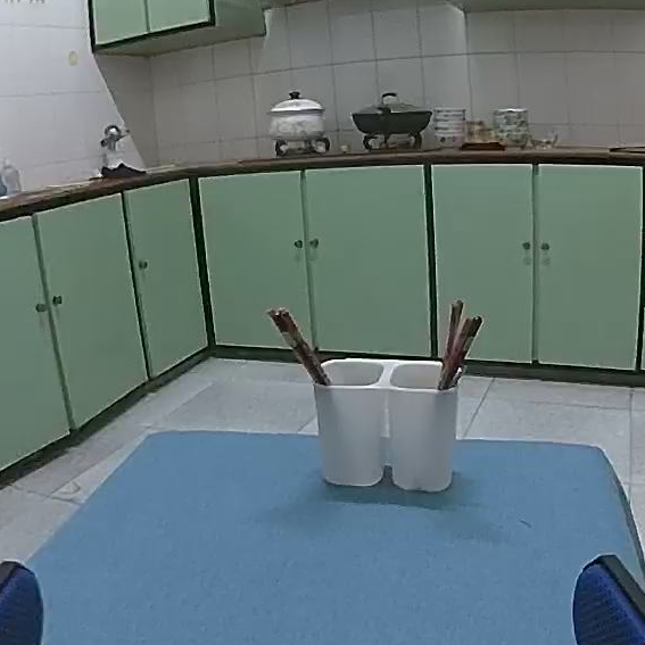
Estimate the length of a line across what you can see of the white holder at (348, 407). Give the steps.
True size ≈ 14.0 cm
Edges: (345, 484), (351, 358)
Size in pixels = sqrt((351 - 345)^2 + (484 - 358)^2) = 126 px
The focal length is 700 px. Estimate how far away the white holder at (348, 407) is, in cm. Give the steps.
Distance from the camera = focal length * true size / size in pixels = 700 * 14.0 / 126 = 77.8 cm
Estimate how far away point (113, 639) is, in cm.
53.9
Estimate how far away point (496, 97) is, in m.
2.621
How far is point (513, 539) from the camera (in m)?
0.638
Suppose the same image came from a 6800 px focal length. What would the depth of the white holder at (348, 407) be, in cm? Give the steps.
Distance from the camera = focal length * true size / size in pixels = 6800 * 14.0 / 126 = 755.6 cm
